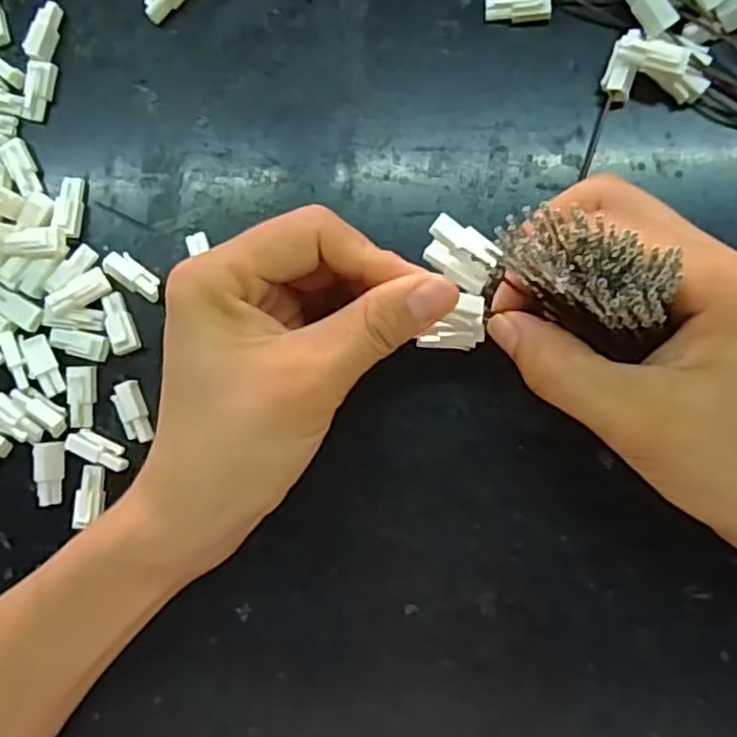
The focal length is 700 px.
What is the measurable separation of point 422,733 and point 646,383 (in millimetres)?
162

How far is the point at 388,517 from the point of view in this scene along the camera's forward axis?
0.902 feet

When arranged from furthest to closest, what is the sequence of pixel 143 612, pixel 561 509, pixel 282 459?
pixel 561 509, pixel 143 612, pixel 282 459

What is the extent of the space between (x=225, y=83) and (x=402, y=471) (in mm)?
177

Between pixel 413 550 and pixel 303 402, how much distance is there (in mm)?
99

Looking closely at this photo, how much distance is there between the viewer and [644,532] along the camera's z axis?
26.8cm

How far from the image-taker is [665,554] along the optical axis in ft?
0.875

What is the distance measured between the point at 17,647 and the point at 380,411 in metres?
0.150

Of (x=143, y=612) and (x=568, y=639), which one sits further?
(x=568, y=639)

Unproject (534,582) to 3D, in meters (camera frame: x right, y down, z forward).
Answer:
(0.062, 0.080, 0.272)

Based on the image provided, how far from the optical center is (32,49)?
11.15 inches

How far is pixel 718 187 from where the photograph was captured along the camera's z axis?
0.271 meters

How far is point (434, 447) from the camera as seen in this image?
0.275 m

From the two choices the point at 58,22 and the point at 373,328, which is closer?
the point at 373,328

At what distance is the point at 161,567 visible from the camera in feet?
0.712

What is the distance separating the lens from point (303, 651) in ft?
0.912

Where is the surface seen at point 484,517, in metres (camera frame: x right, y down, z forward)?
(0.044, 0.056, 0.273)

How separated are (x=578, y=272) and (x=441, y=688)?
0.170 meters

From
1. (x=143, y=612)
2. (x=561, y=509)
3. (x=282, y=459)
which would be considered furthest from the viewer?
(x=561, y=509)

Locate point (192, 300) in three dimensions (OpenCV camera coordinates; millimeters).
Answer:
(-52, -20, 204)

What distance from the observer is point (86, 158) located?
29.0 cm

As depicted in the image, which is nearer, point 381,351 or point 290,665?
point 381,351

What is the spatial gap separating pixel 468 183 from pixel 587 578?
15.8 centimetres
